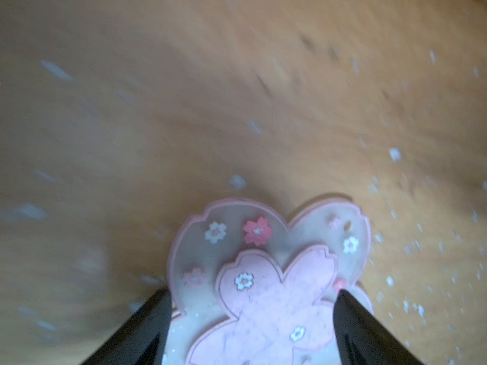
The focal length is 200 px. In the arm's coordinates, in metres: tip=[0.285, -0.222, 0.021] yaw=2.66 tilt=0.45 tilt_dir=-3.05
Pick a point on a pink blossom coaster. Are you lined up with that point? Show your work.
Pink blossom coaster: at (257, 272)
Where the gripper would land: (234, 280)
Error right in the picture ~ 0.013 m
Error up in the picture ~ 0.000 m
Picture right, in the arm's axes = (cos(yaw), sin(yaw)) = (cos(2.66), sin(2.66)) = (-0.886, 0.463)
Picture up, in the arm's axes = (-sin(yaw), cos(yaw)) = (-0.463, -0.886)
Move = error right * picture right + error up * picture up = 0.013 * (-0.886, 0.463) + 0.000 * (-0.463, -0.886) = (-0.012, 0.006) m
Goal = tip + move = (0.285, -0.222) + (-0.012, 0.006) = (0.273, -0.216) m
Distance to move = sqrt((-0.012)**2 + 0.006**2) = 0.013 m
Lined up (within 0.02 m)? 0.013 < 0.02, so yes
